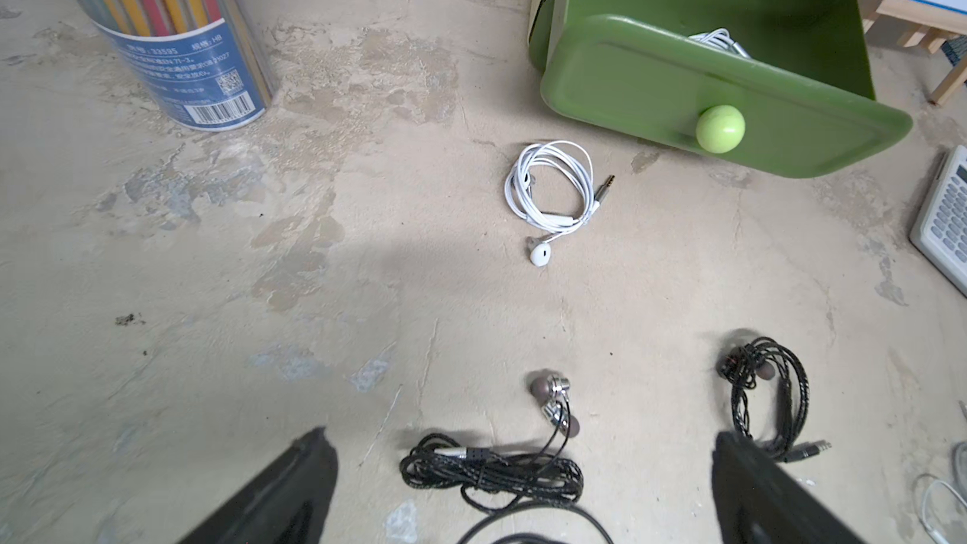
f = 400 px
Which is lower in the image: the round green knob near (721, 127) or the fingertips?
the fingertips
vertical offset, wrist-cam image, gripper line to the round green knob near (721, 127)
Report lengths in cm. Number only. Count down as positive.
-3.9
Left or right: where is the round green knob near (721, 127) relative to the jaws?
right
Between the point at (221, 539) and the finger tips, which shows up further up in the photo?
the finger tips
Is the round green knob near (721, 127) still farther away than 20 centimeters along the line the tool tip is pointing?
no
